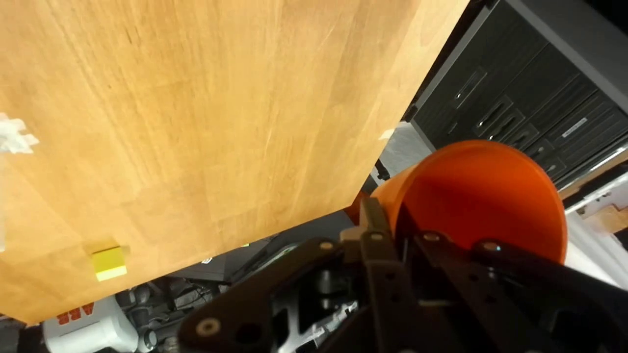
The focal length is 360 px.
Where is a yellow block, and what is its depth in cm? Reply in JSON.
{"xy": [108, 259], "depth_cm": 48.2}
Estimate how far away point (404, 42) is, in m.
0.402
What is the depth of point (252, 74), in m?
0.340
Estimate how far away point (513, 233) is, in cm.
18.4
